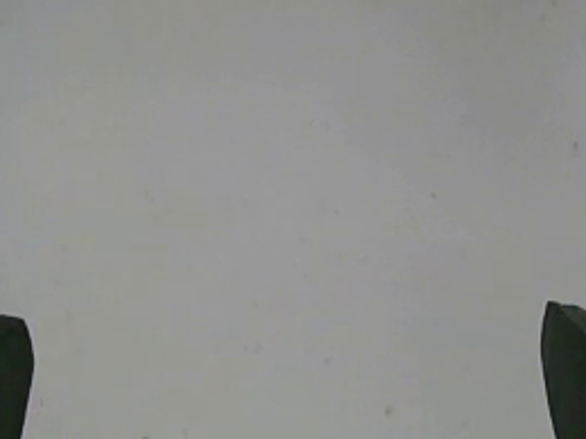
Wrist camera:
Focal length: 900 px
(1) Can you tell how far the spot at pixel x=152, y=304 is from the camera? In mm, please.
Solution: Close to 432 mm.
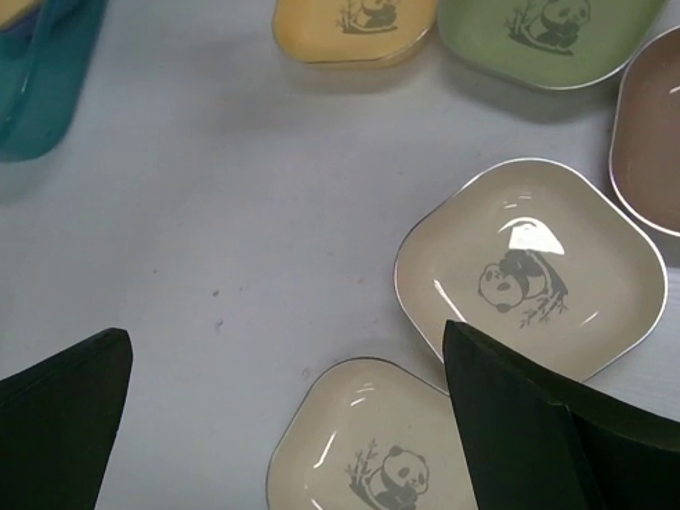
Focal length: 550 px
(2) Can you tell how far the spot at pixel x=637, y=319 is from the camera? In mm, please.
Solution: Close to 345 mm.
